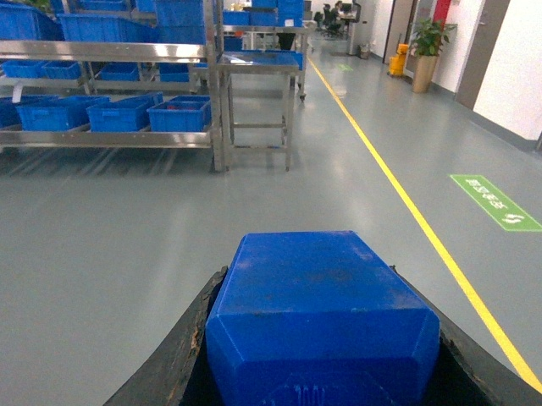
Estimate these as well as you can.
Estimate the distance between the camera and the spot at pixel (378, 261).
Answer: 9.1 cm
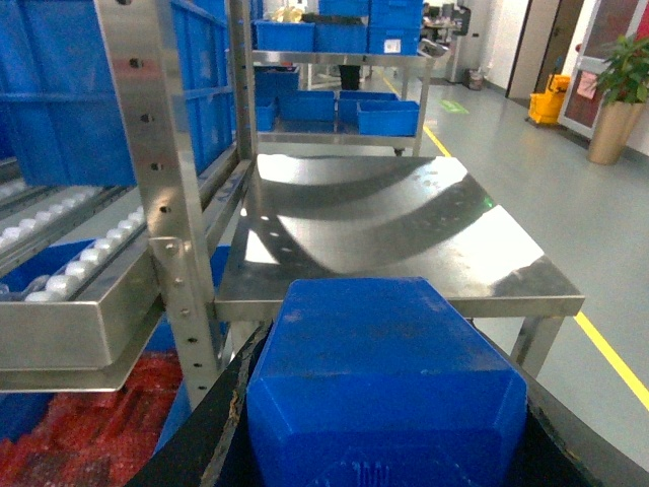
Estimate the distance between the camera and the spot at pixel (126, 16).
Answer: 35.5 cm
